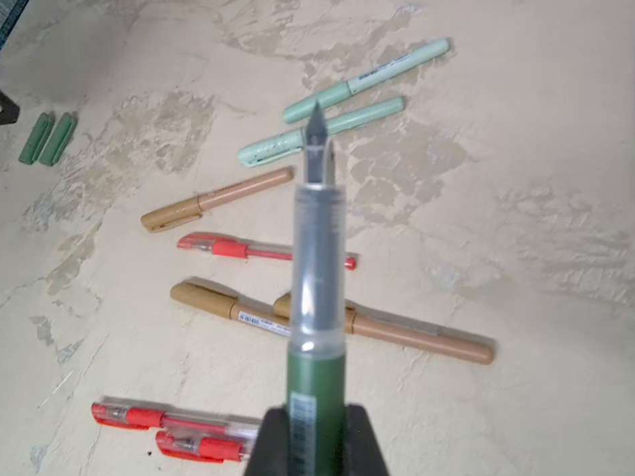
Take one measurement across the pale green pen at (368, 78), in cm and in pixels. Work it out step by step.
Physical size ≈ 14.0 cm
Edge pixels: (283, 118), (448, 42)
Size in pixels = √((448 - 283)² + (118 - 42)²) = 182 px
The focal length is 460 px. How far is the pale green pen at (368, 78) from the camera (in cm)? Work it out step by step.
Depth = focal length · physical size / size in pixels = 460 · 14.0 / 182 = 35.4 cm
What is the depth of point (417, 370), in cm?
26.7
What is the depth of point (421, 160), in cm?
32.0
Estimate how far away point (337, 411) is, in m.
0.086
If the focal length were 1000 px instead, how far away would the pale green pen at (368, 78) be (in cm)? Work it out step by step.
Depth = focal length · physical size / size in pixels = 1000 · 14.0 / 182 = 76.9 cm
